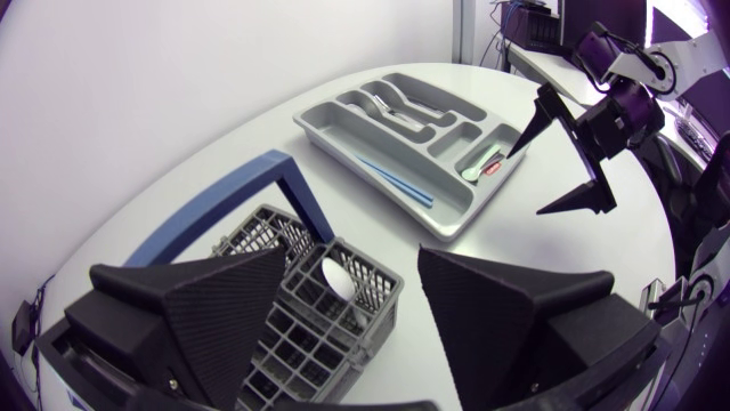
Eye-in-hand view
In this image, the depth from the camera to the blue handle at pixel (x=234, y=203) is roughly 0.106 m.
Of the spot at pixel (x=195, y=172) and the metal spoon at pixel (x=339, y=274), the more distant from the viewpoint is the spot at pixel (x=195, y=172).
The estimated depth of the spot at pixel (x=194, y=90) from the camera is 0.489 m.
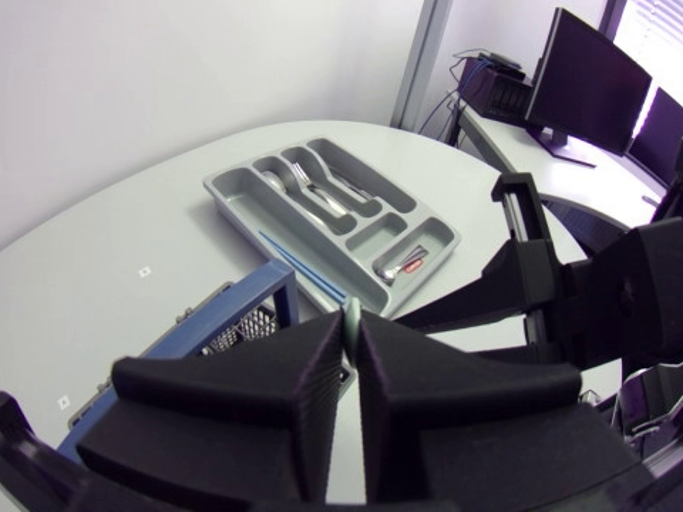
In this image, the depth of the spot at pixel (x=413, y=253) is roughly 0.523 m.
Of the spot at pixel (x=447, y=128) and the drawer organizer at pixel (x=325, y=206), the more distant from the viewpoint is the spot at pixel (x=447, y=128).
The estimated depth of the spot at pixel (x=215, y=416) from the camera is 0.039 m.
